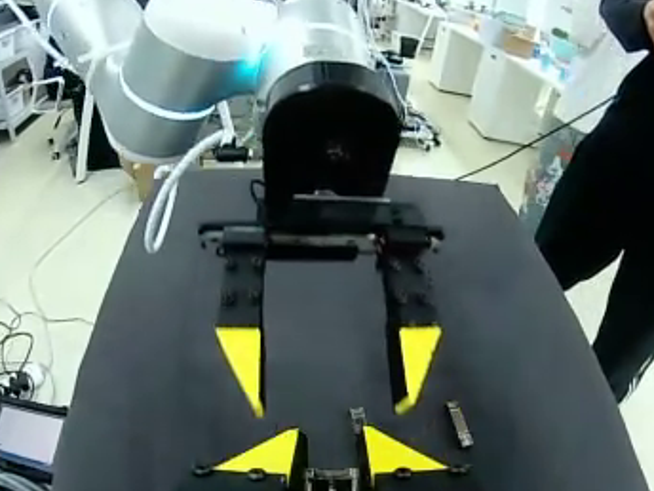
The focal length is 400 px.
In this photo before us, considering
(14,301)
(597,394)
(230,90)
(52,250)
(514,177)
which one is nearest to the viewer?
(230,90)

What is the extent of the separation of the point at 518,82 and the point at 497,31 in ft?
1.485

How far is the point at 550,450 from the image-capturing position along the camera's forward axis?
0.356m

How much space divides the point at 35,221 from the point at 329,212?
225.3 centimetres

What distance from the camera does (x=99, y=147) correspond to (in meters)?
2.092

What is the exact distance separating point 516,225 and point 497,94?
2.581m

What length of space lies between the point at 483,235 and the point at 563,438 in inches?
14.44

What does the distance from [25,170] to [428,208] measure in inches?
108.66

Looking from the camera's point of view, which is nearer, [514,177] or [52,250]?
[52,250]

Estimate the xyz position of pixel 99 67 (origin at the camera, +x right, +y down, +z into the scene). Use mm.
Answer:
(-203, -165, 294)

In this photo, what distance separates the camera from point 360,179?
204 mm

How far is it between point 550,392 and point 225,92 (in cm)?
48.1

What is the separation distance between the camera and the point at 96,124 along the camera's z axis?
78.53 inches

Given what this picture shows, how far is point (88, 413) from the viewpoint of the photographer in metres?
0.356

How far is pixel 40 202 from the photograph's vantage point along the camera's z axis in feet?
6.266

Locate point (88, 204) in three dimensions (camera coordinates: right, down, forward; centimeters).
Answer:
(-129.4, -25.2, 190.7)

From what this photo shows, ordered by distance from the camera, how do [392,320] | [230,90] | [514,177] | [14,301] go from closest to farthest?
[392,320] < [230,90] < [14,301] < [514,177]

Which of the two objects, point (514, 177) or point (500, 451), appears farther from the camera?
point (514, 177)

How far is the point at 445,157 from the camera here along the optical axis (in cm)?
263.8

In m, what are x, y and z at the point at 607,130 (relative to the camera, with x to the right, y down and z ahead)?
(0.609, -0.273, 0.704)

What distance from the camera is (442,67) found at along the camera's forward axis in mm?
3625

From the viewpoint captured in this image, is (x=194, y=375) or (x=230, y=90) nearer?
(x=230, y=90)

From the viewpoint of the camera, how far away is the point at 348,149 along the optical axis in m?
0.187
